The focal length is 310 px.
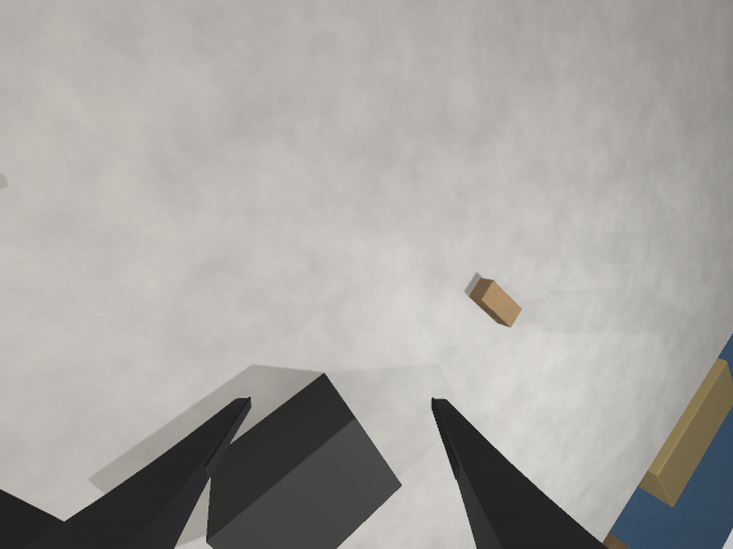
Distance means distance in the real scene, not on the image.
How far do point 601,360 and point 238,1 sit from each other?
0.688 meters

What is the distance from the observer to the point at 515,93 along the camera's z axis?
15.52 inches

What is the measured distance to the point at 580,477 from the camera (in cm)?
54.6

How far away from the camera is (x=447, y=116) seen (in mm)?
358

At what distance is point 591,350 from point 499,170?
34.9cm

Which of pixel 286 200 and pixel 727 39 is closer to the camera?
pixel 286 200

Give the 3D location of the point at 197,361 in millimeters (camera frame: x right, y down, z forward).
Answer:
(-153, 79, 283)

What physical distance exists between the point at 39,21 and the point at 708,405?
1632 mm

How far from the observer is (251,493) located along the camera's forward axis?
0.764 feet

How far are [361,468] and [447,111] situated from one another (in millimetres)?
373

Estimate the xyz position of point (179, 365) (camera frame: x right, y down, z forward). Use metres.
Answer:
(-0.166, 0.081, 0.277)

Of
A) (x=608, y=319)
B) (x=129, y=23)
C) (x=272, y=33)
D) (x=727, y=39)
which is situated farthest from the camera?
(x=727, y=39)

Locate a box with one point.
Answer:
(298, 477)

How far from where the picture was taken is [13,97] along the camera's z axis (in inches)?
8.56

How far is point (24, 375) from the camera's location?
9.30 inches

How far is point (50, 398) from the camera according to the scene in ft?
0.800

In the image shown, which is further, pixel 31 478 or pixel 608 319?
pixel 608 319

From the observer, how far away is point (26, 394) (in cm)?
23.8
